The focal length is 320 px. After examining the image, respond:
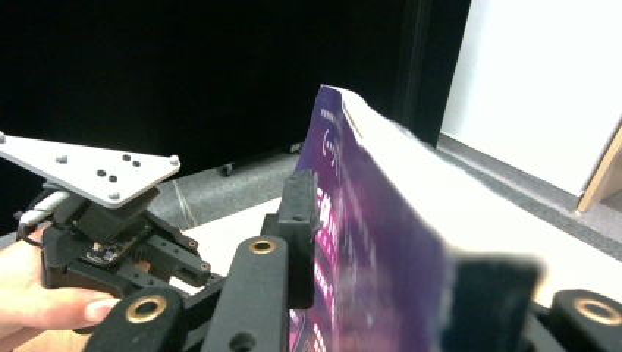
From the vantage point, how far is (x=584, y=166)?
123.4 centimetres

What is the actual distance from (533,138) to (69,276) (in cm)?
163.3

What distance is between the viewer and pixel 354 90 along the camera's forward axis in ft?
5.412

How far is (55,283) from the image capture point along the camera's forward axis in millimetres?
184

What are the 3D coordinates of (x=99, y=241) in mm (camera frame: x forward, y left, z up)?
(195, 130, -40)

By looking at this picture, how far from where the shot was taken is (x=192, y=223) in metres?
1.334

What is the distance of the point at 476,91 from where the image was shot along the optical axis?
152.2 centimetres

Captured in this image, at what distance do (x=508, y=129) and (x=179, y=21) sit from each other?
143.0 cm

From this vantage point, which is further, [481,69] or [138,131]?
[481,69]

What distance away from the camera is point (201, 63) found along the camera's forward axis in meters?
1.184

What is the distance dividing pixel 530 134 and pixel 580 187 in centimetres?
27.9

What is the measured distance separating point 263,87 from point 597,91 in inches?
49.43

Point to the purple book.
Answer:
(367, 169)

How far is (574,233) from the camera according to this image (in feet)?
3.958

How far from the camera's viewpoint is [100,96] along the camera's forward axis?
106.8 centimetres

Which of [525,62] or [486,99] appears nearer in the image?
[525,62]

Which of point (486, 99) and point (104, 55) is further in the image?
point (486, 99)

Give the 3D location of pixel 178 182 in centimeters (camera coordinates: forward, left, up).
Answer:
(160.4, 66.3, -3.3)
